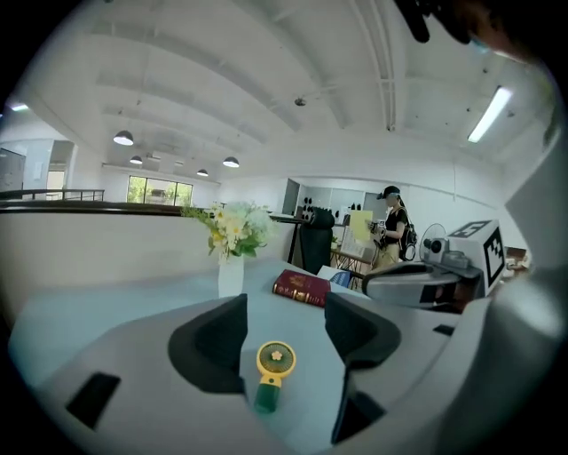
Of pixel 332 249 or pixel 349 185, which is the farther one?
pixel 349 185

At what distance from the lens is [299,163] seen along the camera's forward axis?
11.691ft

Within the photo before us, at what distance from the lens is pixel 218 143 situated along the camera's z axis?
4014 mm

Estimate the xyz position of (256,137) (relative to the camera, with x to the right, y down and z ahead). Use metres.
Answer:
(-0.865, -2.964, 3.816)

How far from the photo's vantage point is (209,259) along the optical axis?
0.541 m

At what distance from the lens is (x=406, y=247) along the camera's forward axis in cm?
108.9

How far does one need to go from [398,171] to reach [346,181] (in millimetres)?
1817

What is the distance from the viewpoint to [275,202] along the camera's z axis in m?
4.227

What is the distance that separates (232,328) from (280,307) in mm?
404

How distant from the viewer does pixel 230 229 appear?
0.247 m

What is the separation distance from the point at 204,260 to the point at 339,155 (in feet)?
11.461

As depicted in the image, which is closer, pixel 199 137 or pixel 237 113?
pixel 237 113

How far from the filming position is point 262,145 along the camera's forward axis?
434.9 centimetres

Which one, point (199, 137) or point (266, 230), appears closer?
point (266, 230)

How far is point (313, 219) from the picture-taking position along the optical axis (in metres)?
0.999

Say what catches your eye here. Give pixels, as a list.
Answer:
- fan (275, 360)

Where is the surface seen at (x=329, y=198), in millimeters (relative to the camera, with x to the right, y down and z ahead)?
(1687, -1088, 4679)

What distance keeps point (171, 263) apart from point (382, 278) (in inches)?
24.16
